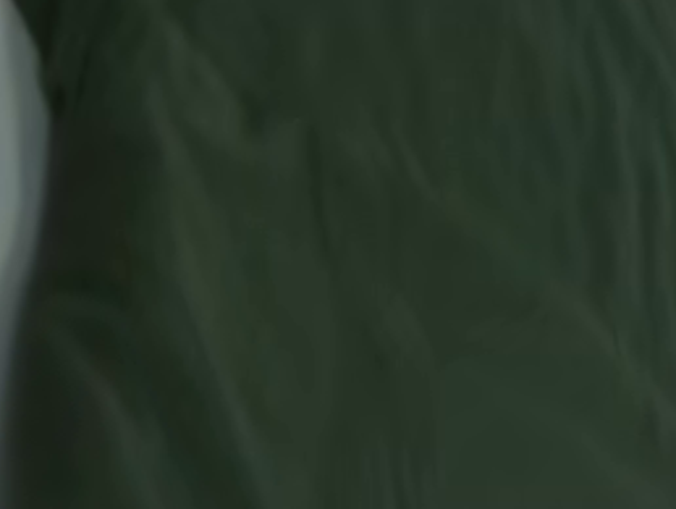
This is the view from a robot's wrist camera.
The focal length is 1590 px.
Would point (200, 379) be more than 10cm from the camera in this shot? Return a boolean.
True
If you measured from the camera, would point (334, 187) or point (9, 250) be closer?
Point (9, 250)
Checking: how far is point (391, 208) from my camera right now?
About 35cm
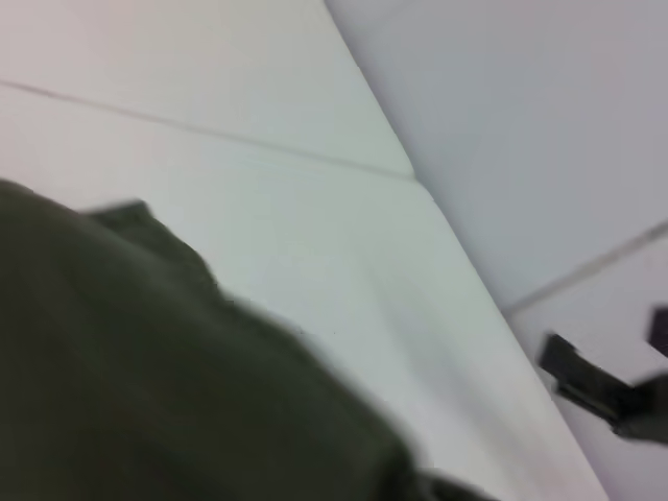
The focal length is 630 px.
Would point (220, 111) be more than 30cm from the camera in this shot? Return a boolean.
True
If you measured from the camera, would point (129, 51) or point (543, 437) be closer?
Point (129, 51)
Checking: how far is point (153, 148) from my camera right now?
About 37cm
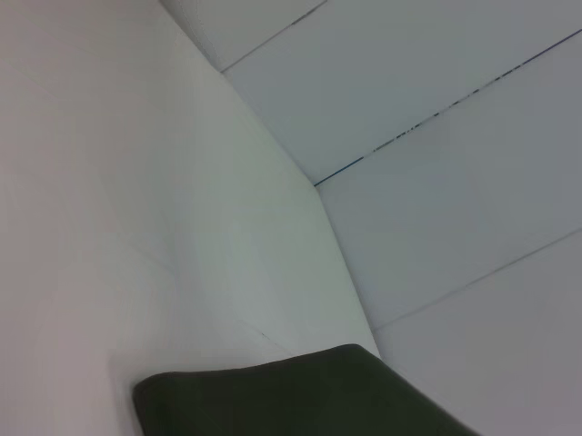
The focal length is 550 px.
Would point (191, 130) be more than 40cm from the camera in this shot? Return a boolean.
True
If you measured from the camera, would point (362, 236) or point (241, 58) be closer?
Point (241, 58)
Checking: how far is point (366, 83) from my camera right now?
About 104cm
